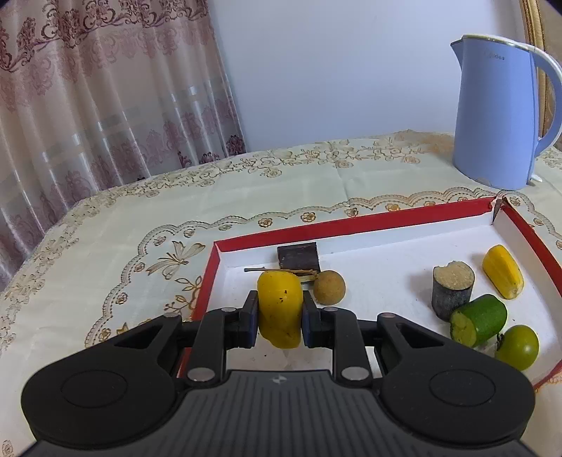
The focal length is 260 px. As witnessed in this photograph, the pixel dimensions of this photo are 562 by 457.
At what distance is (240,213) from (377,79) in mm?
900

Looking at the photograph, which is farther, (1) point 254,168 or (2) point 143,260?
(1) point 254,168

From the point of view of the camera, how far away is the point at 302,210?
32.8 cm

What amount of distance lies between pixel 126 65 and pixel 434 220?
0.987 meters

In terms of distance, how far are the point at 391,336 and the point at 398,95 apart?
109.7cm

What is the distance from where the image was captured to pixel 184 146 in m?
1.039

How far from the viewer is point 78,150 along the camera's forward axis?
621 millimetres

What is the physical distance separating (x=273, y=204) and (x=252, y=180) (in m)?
0.091

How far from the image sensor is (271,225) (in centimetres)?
31.3

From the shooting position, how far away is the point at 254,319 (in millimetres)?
109

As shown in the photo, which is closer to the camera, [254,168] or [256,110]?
[254,168]

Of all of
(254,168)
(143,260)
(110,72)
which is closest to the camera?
(143,260)

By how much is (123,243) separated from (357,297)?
337mm

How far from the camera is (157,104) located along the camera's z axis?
83.9 centimetres

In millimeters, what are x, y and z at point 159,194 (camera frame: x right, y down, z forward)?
(-229, -74, 463)

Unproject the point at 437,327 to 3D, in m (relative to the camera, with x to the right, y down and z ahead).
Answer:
(0.122, 0.073, 0.167)

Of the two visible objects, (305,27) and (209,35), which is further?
(209,35)

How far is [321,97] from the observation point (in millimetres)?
997

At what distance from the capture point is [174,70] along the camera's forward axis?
0.876 m

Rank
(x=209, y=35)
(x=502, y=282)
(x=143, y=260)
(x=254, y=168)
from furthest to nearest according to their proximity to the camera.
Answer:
(x=209, y=35)
(x=254, y=168)
(x=143, y=260)
(x=502, y=282)

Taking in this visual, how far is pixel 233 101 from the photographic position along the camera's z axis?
1.130 m

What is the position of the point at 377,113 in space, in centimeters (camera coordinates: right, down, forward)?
(41.0, -50.0, 96.2)

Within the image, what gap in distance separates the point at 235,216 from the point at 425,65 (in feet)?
3.226
